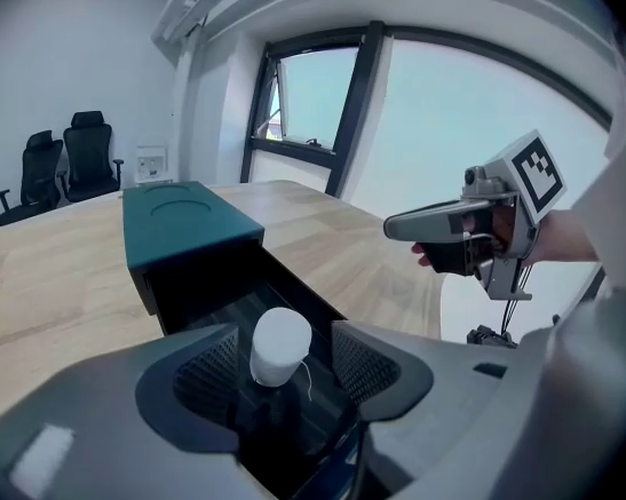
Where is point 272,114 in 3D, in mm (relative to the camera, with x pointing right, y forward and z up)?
(-343, 1306, 1251)

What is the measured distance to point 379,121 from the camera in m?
0.822

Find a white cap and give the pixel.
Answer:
(278,347)

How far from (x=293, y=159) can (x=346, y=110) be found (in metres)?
0.522

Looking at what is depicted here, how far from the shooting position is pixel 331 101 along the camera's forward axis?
3.357 feet

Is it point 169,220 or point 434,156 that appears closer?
point 169,220

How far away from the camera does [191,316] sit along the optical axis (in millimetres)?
150

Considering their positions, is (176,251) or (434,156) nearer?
(176,251)

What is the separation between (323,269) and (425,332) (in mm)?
184

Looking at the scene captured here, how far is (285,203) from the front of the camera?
525 mm

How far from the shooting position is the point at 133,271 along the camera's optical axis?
0.324 feet

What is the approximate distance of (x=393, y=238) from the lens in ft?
0.609

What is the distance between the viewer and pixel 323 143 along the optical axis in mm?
1287

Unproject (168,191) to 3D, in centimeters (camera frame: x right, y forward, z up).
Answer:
(-24.5, 22.7, 10.0)

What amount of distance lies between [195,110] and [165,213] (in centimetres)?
204.3

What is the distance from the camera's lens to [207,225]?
0.176 m

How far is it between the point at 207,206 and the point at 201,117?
1773mm

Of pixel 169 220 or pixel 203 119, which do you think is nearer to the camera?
pixel 169 220
